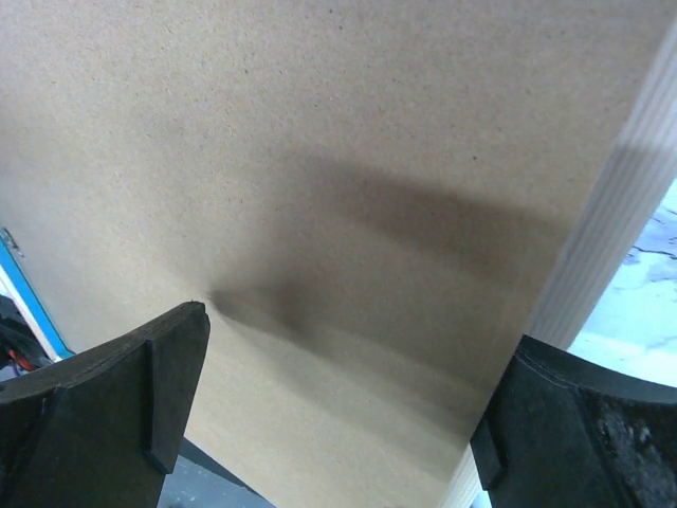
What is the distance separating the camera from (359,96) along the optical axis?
83 mm

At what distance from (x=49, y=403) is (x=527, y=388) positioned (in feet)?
0.292

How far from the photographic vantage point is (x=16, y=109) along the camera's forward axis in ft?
0.551

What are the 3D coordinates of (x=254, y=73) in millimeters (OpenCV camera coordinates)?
(-20, -42, 94)

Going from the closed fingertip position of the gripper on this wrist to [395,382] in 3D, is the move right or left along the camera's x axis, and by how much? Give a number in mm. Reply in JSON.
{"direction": "right", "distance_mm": 22}

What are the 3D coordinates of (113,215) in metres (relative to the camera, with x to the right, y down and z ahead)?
(-0.094, -0.017, 0.171)

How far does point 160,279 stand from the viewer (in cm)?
17.8

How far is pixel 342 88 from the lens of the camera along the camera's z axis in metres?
0.084

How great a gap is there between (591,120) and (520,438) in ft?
0.214

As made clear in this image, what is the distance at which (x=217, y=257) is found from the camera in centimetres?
14.3

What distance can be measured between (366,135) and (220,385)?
0.158 m

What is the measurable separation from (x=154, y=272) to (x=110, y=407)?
0.325 feet

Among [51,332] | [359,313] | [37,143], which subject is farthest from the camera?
[51,332]

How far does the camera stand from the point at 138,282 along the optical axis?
0.192 meters

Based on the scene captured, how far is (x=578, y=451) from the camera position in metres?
0.067

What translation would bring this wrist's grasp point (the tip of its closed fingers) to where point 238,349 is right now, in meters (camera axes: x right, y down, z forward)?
(-0.036, 0.019, 0.021)

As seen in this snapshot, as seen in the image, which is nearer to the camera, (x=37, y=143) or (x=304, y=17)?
(x=304, y=17)

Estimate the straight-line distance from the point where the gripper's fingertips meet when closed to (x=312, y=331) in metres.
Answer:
0.016

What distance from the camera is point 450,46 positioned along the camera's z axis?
0.069 m

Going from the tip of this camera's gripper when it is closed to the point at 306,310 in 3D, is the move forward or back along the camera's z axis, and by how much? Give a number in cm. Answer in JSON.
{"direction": "back", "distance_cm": 1.9}

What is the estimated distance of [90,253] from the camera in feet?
0.678

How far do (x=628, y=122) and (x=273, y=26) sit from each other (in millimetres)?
68

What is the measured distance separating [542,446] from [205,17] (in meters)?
0.115

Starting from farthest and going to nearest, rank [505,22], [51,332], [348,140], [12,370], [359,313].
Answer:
[12,370] → [51,332] → [359,313] → [348,140] → [505,22]

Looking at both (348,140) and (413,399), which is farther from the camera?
(413,399)

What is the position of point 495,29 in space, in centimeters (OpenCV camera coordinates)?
(2.4, -3.6, 6.5)

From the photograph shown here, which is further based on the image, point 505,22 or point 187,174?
point 187,174
